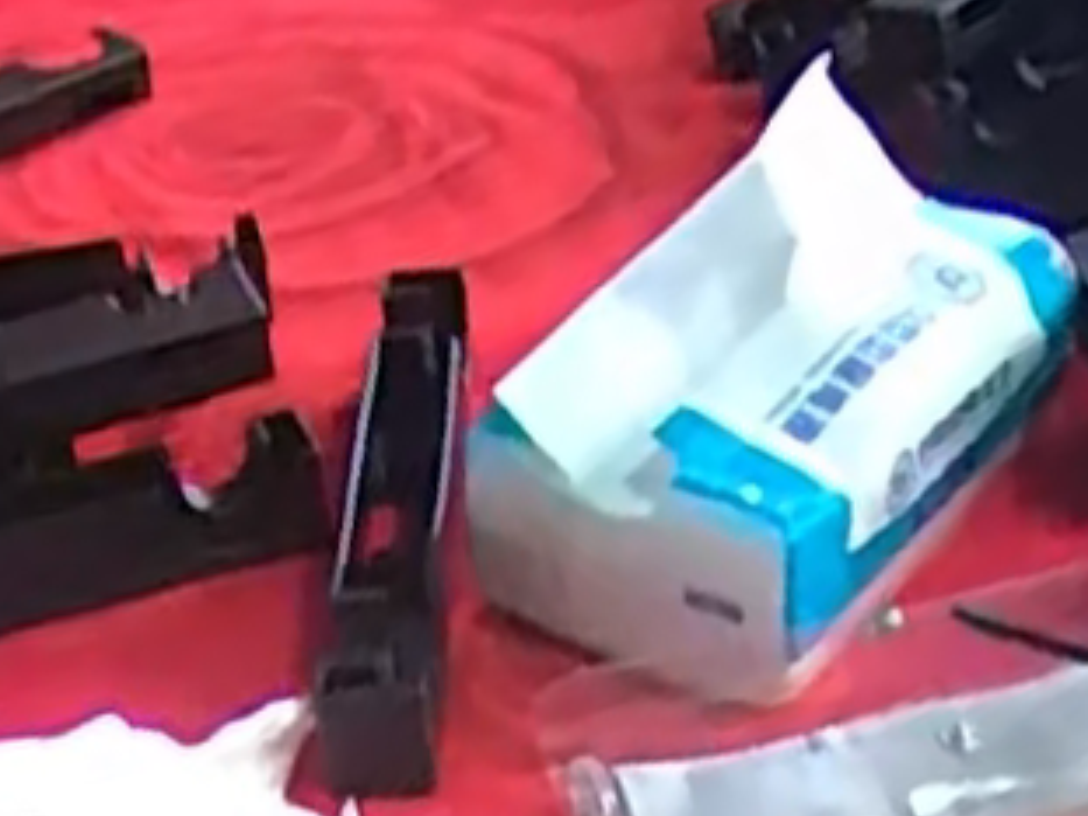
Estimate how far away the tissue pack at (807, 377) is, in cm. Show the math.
Edges: (961, 208), (555, 637)
Physical size ≈ 14.6 cm
Size in the image = √((961 − 555)² + (637 − 208)²) = 591 px
Focal length ≈ 2240 px
Depth = focal length × physical size ÷ size in the image = 2240 × 14.6 ÷ 591 = 55.3 cm
